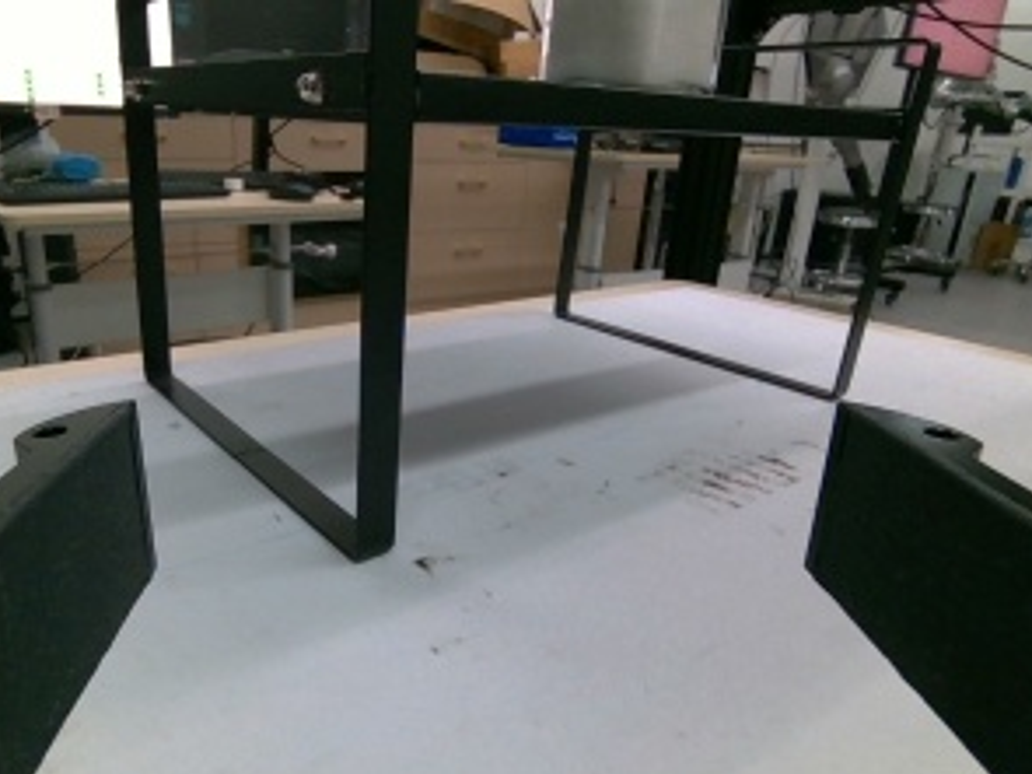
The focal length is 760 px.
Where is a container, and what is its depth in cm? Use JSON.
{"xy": [620, 43], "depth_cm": 28.6}
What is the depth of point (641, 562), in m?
0.256
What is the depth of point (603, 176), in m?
2.172
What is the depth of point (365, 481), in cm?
23.8
